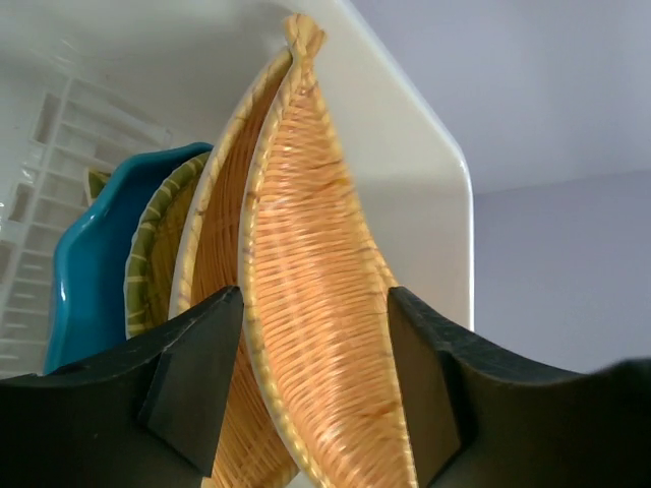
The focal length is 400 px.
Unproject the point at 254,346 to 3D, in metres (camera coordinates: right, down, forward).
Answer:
(-0.029, 0.039, 0.159)

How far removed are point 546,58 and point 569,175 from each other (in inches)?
13.40

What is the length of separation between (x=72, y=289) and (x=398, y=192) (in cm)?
26.3

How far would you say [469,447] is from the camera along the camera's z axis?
0.07m

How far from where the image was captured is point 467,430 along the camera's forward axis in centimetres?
6.6

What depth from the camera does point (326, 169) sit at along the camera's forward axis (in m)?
0.21

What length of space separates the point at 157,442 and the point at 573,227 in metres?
0.75

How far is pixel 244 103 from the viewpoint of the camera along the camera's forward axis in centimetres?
18.0

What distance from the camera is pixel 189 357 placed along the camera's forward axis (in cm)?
9.6

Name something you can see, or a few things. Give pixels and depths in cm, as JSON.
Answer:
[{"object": "glossy teal plate", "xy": [81, 275], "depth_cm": 16.3}]

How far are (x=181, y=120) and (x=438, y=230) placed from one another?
218 millimetres

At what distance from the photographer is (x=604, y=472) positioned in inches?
1.52

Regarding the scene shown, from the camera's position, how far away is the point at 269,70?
0.599 feet

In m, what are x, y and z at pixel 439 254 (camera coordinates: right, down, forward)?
(0.093, 0.004, 0.331)

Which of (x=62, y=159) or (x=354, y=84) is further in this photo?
(x=354, y=84)

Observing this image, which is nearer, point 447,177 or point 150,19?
point 150,19

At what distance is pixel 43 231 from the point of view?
205mm

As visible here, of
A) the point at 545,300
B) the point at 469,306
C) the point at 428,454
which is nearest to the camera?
the point at 428,454
